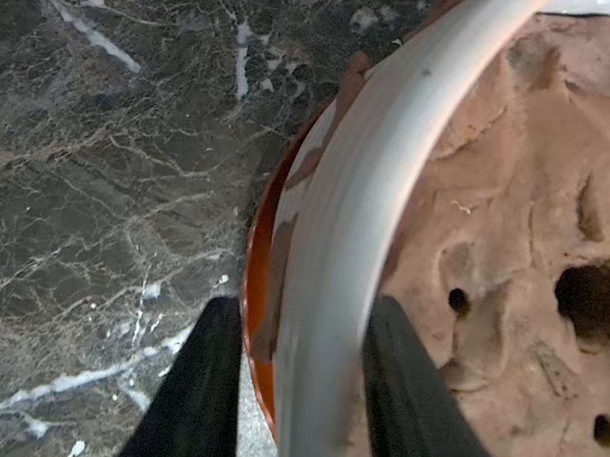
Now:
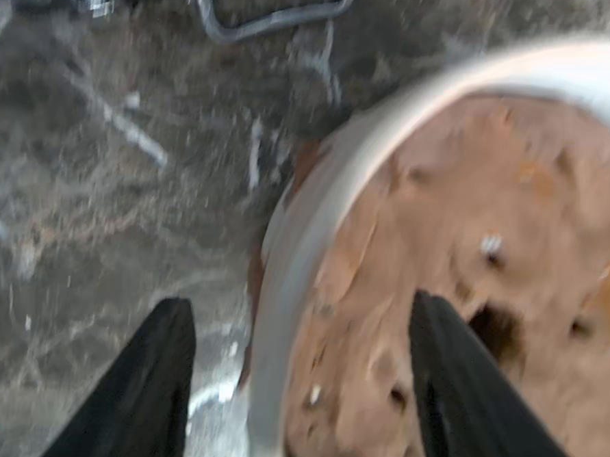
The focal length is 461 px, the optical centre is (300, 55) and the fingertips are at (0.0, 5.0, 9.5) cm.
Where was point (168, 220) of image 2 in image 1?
[143, 136]
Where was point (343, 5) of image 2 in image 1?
out of view
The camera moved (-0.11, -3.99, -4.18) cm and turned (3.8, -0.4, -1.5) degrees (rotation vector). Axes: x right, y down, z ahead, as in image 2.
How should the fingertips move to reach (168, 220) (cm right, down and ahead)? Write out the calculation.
In image 1: (143, 136)
Lens distortion: small, but non-square pixels can throw off triangulation
Depth by eye ≈ 27.3 cm
Right of the camera ≈ -7.8 cm
Down from the camera ≈ 9.2 cm
From the fingertips = (right, down, depth) - fingertips = (-7.8, 9.2, 27.3) - (0.0, 5.0, 9.5) = (-7.8, 4.2, 17.8) cm
Between the fingers? no
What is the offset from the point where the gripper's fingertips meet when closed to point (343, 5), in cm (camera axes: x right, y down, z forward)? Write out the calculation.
In image 1: out of view, so can't triangulate
Depth by eye ≈ 30.1 cm
Right of the camera ≈ 2.8 cm
Down from the camera ≈ -3.1 cm
From the fingertips = (right, down, depth) - fingertips = (2.8, -3.1, 30.1) - (0.0, 5.0, 9.5) = (2.8, -8.1, 20.6) cm
Between the fingers? no
